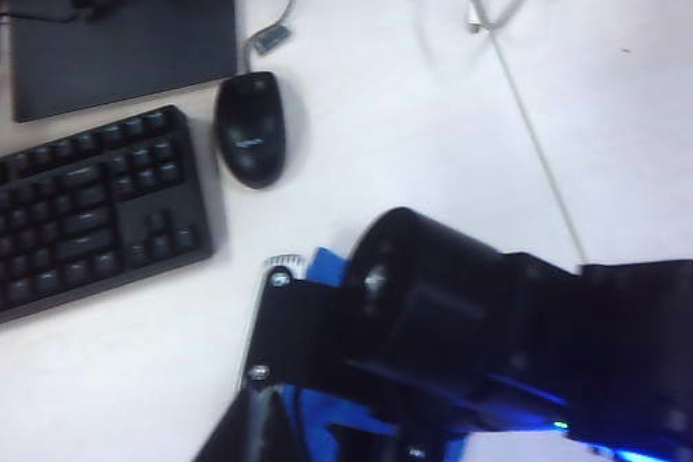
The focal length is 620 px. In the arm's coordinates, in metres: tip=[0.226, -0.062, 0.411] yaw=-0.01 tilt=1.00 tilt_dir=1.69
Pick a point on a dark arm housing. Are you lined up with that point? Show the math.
Dark arm housing: pixel (512, 339)
Spot straight below the gripper: (390, 452)
Gap right in the image ~ 0.051 m
Gap up in the image ~ 0.031 m
Image right, in the arm's axes = (cos(yaw), sin(yaw)) = (cos(-0.01), sin(-0.01)) = (1.000, -0.010)
Image up, in the arm's axes = (-sin(yaw), cos(yaw)) = (0.010, 1.000)
Move = gap right * image right + gap up * image up = 0.051 * (1.000, -0.010) + 0.031 * (0.010, 1.000) = (0.051, 0.030) m
Target = tip + move = (0.226, -0.062) + (0.051, 0.030) = (0.277, -0.032) m
Length of the move = sqrt(0.051**2 + 0.030**2) = 0.059 m
Lined up (within 0.02 m)? 0.059 >= 0.02, so no
